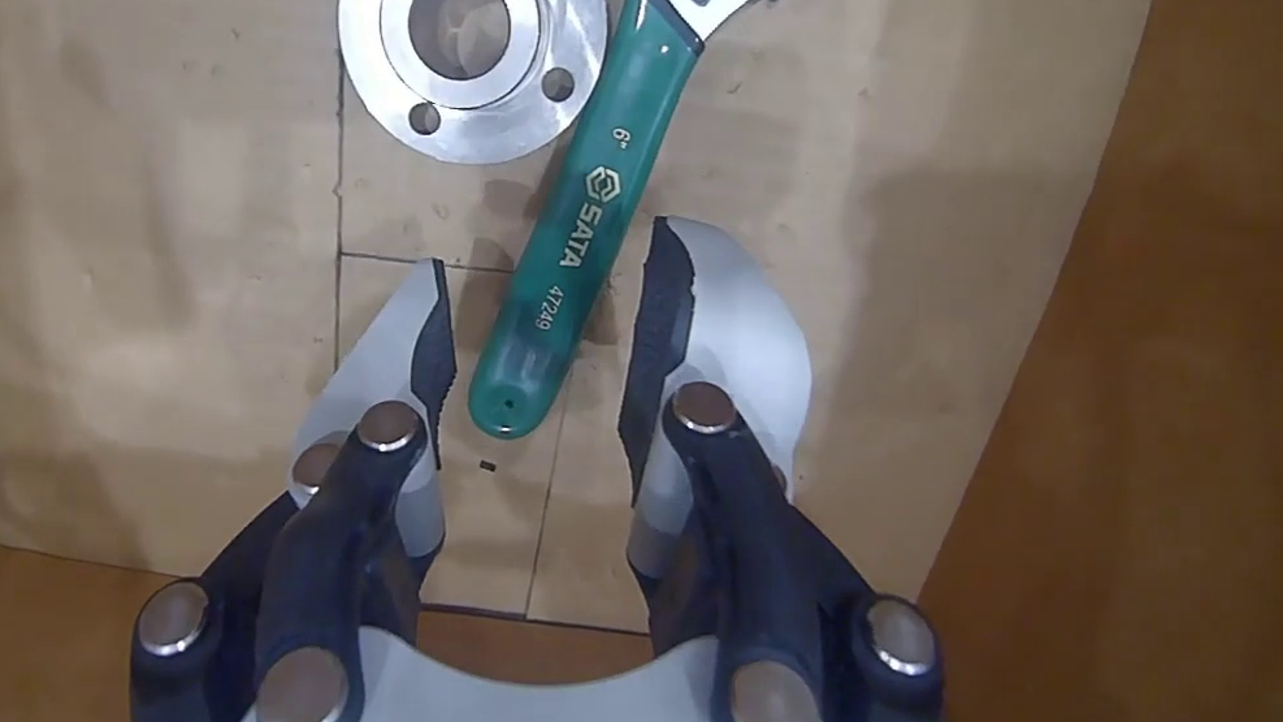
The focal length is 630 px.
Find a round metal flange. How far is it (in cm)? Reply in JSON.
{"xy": [456, 99], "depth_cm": 12.5}
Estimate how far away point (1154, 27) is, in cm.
12.0
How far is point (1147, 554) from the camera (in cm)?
10.6
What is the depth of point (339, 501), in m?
0.076
